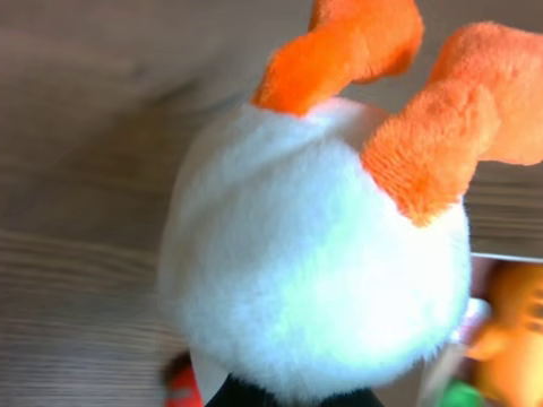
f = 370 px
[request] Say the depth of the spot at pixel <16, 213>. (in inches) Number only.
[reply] 9.3
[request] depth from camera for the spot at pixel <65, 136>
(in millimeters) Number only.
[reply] 238
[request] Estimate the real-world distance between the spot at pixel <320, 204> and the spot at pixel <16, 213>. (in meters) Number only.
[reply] 0.239
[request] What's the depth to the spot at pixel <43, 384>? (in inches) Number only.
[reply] 9.9
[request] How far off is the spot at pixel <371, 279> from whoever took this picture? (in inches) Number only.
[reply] 2.4
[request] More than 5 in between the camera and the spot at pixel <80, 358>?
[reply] Yes.
